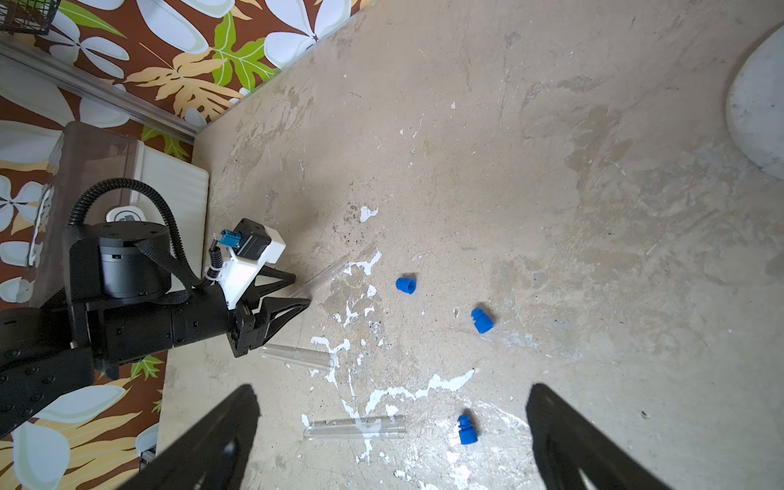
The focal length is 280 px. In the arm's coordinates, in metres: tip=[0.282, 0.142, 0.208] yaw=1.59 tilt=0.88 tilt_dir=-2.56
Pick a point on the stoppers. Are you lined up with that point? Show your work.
Stoppers: pixel (405, 284)
Spot straight below the gripper: (506, 350)
Offset right in the image ≈ -0.099 m
Offset up in the image ≈ 0.060 m
Image right, in the arm's axes = (cos(yaw), sin(yaw)) = (cos(1.59), sin(1.59)) = (-0.019, 1.000)
Image up, in the arm's axes = (-sin(yaw), cos(yaw)) = (-1.000, -0.019)
Move = offset right × image right + offset up × image up = -0.099 × (-0.019, 1.000) + 0.060 × (-1.000, -0.019) = (-0.058, -0.100) m
New position = tip + move = (0.282, 0.142) + (-0.058, -0.100) = (0.224, 0.042) m
Length of the move = √((-0.058)² + (-0.100)²) = 0.116 m
Lined up (within 0.02 m)? 0.116 ≥ 0.02, so no
